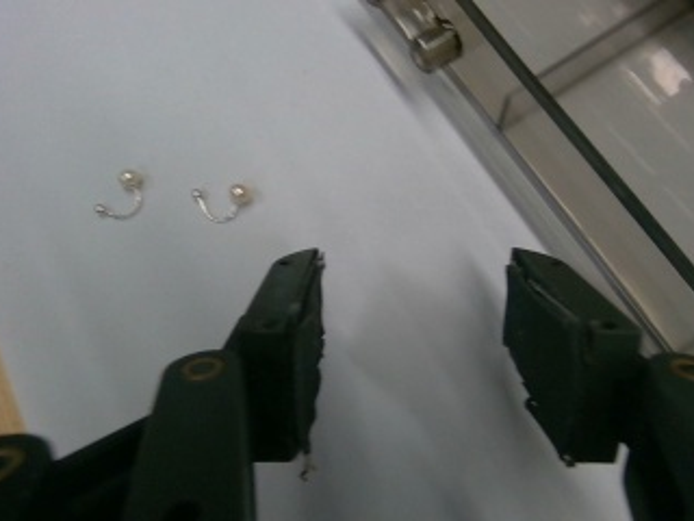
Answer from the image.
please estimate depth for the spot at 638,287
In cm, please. The spot at 638,287 sits 11.3 cm from the camera.
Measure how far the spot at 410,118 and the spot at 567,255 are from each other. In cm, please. The vector from the spot at 410,118 to the spot at 567,255 has a length of 5.7 cm.
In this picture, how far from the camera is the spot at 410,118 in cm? From the look of it, the spot at 410,118 is 13.3 cm from the camera.
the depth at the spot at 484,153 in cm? From the viewpoint of this photo, the spot at 484,153 is 12.7 cm away.
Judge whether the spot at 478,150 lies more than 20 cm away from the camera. no
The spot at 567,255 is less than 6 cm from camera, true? no
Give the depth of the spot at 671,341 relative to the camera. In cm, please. Measured from the camera, the spot at 671,341 is 11.0 cm away.
